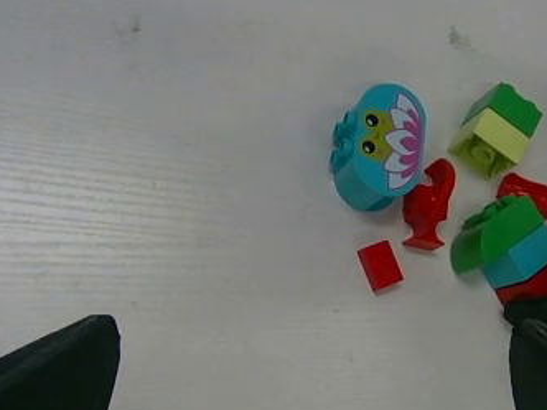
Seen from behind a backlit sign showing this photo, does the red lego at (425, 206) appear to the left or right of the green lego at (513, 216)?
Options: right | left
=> right
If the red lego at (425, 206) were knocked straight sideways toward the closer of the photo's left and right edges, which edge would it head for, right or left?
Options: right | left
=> right
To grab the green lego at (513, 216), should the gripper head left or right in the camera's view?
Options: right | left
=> right
